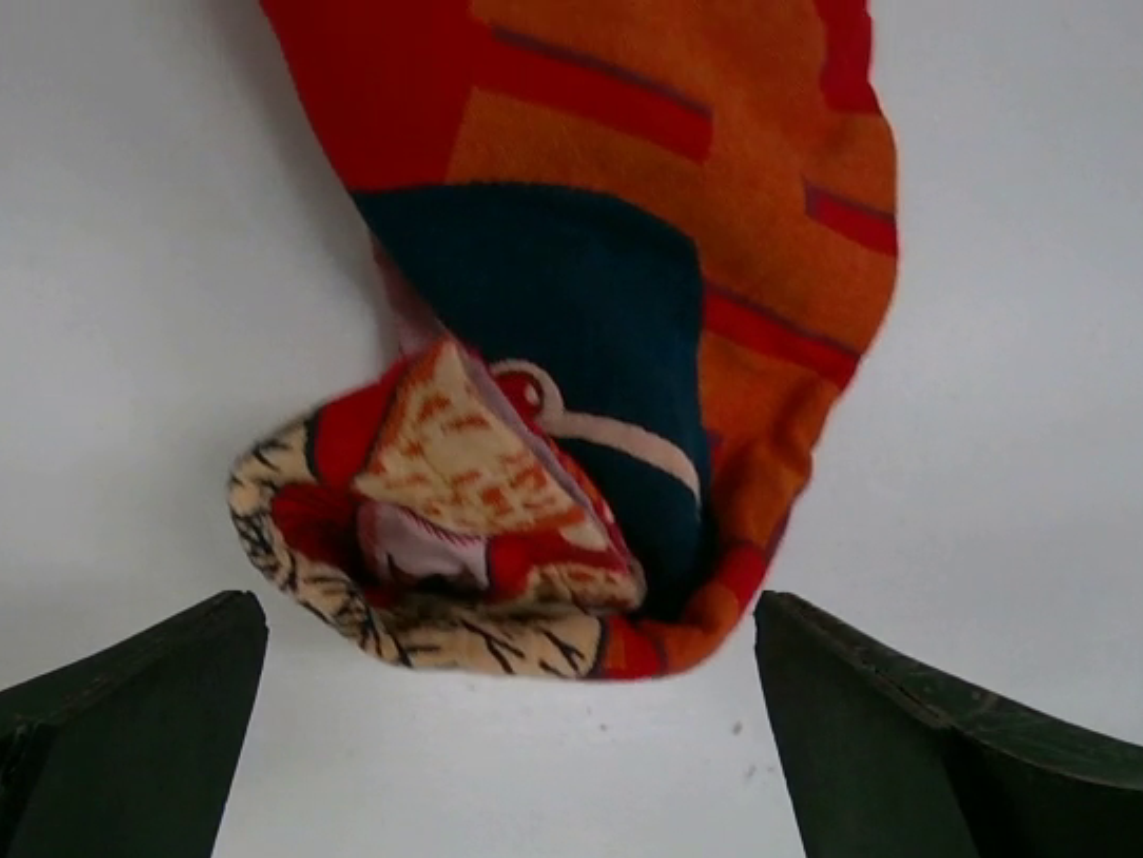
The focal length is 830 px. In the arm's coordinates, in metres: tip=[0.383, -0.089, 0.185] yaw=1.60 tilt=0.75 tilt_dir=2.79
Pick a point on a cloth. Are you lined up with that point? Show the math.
Cloth: pixel (625, 199)
Where the gripper would land, going straight down: (423, 524)
Offset right in the picture ≈ 0.074 m
Offset up in the picture ≈ 0.091 m
Picture right, in the arm's axes = (cos(yaw), sin(yaw)) = (cos(1.60), sin(1.60)) = (-0.029, 1.000)
Picture up, in the arm's axes = (-sin(yaw), cos(yaw)) = (-1.000, -0.029)
Move = offset right × picture right + offset up × picture up = 0.074 × (-0.029, 1.000) + 0.091 × (-1.000, -0.029) = (-0.093, 0.071) m
New position = tip + move = (0.383, -0.089) + (-0.093, 0.071) = (0.290, -0.018) m
Length of the move = √((-0.093)² + 0.071²) = 0.117 m
Lined up (within 0.02 m)? 0.117 ≥ 0.02, so no
